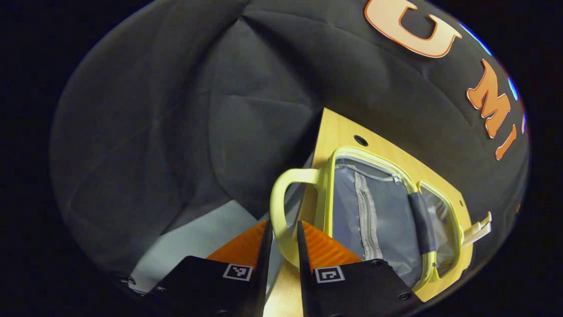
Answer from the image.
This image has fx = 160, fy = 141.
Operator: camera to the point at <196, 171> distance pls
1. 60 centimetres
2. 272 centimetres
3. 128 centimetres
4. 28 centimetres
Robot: 1.
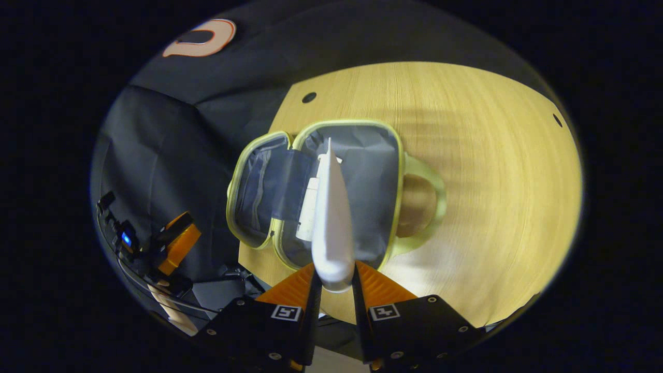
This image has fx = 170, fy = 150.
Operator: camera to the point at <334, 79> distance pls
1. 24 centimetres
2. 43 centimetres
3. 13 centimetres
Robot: 2.
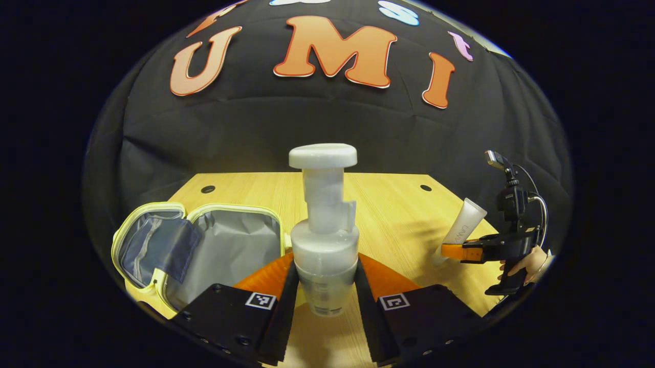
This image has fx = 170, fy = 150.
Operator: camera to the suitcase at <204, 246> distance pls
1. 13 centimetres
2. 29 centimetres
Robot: 2.
